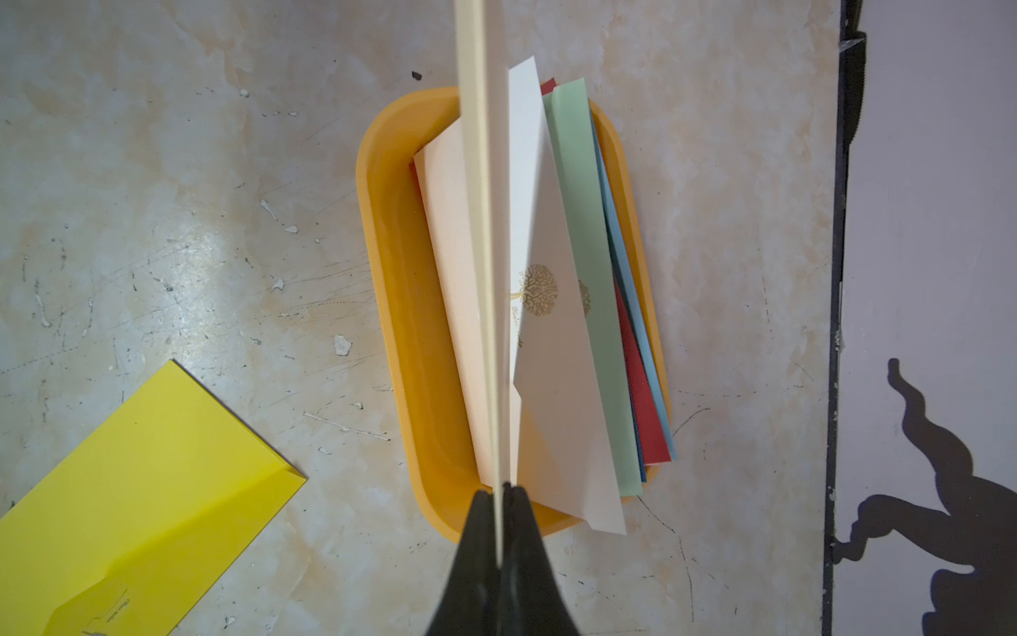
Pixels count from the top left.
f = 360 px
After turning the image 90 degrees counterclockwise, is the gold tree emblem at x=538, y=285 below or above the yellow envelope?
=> above
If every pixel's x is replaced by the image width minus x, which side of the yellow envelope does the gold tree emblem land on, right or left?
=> left
